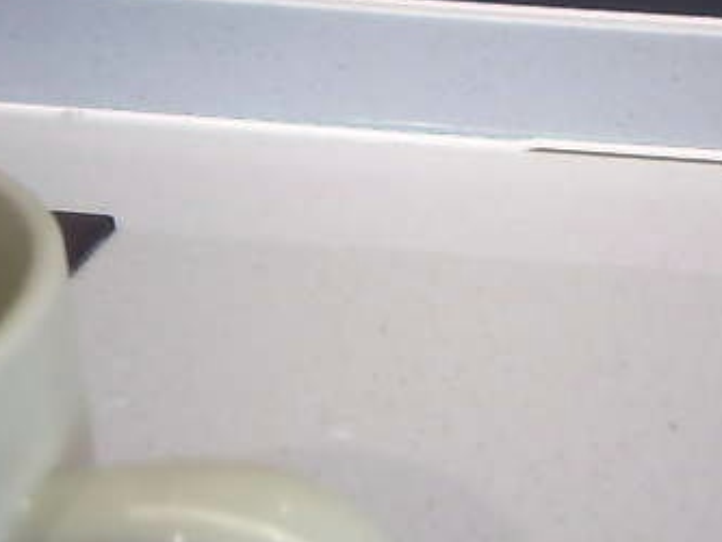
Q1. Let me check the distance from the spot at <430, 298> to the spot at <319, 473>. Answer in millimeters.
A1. 86 millimeters

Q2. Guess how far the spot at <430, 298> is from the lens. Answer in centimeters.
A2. 29.1 centimeters

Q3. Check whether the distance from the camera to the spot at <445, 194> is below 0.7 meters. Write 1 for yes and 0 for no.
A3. 1

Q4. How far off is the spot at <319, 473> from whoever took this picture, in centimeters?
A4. 21.9 centimeters

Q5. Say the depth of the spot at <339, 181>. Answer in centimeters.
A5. 37.4 centimeters

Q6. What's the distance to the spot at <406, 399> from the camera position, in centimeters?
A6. 24.4 centimeters

